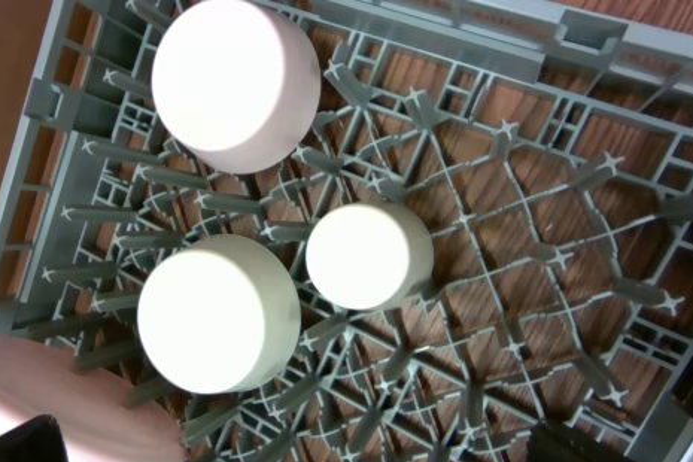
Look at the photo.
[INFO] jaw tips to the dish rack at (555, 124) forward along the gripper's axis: 26.1 cm
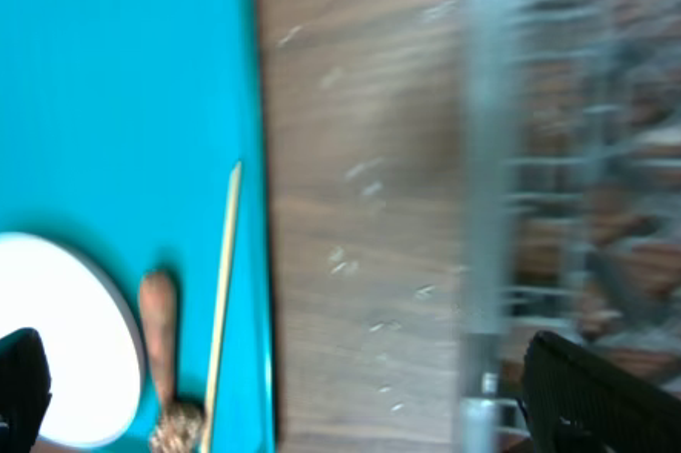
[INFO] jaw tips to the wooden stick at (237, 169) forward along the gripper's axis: 22.4 cm
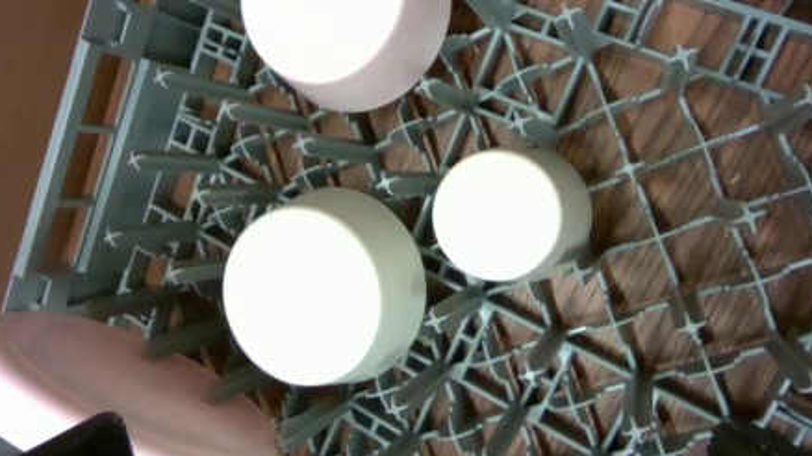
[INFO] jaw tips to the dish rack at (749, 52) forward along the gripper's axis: 25.6 cm
